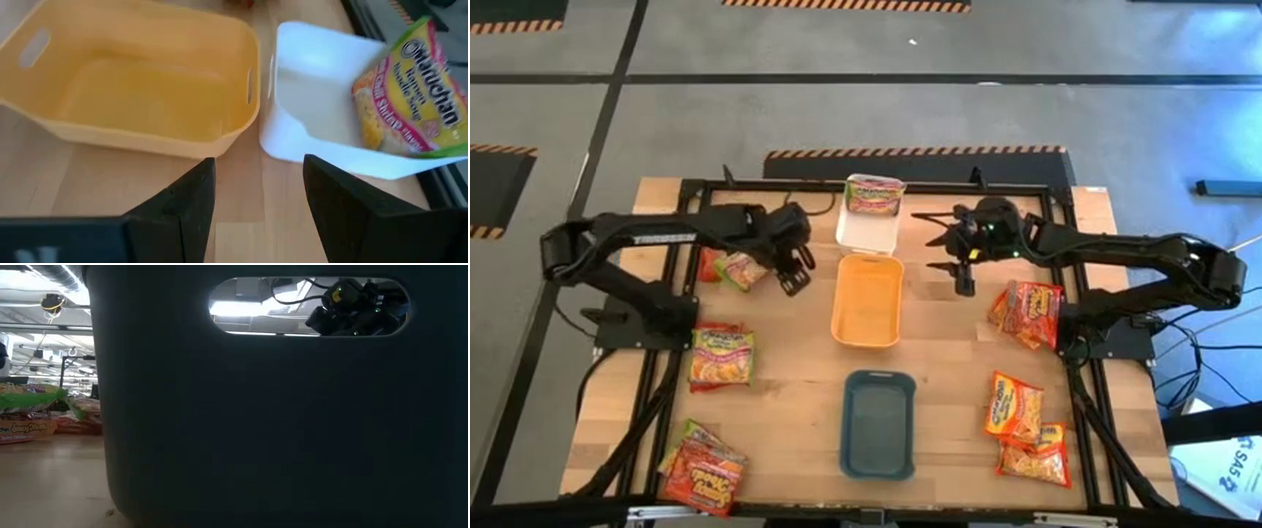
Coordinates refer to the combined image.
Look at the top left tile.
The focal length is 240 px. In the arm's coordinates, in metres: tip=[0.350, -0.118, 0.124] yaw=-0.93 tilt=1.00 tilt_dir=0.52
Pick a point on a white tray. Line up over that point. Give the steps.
White tray: at (329, 125)
Spot straight below the gripper: (217, 237)
Offset right in the image ≈ 0.136 m
Offset up in the image ≈ 0.136 m
Image right, in the arm's axes = (cos(yaw), sin(yaw)) = (cos(-0.93), sin(-0.93)) = (0.598, -0.802)
Image up, in the arm's axes = (-sin(yaw), cos(yaw)) = (0.802, 0.598)
Move = offset right * image right + offset up * image up = 0.136 * (0.598, -0.802) + 0.136 * (0.802, 0.598) = (0.190, -0.028) m
Goal = tip + move = (0.350, -0.118) + (0.190, -0.028) = (0.540, -0.146) m
Length of the move = sqrt(0.190^2 + (-0.028)^2) = 0.192 m
Lined up already (within 0.02 m)? 0.192 >= 0.02, so no
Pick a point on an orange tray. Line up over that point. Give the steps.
Orange tray: at (139, 95)
Spot straight below the gripper: (217, 237)
Offset right in the image ≈ -0.098 m
Offset up in the image ≈ 0.146 m
Image right, in the arm's axes = (cos(yaw), sin(yaw)) = (cos(-0.93), sin(-0.93)) = (0.598, -0.802)
Image up, in the arm's axes = (-sin(yaw), cos(yaw)) = (0.802, 0.598)
Move = offset right * image right + offset up * image up = -0.098 * (0.598, -0.802) + 0.146 * (0.802, 0.598) = (0.058, 0.166) m
Goal = tip + move = (0.350, -0.118) + (0.058, 0.166) = (0.408, 0.048) m
Length of the move = sqrt(0.058^2 + 0.166^2) = 0.176 m
Lined up already (within 0.02 m)? 0.176 >= 0.02, so no
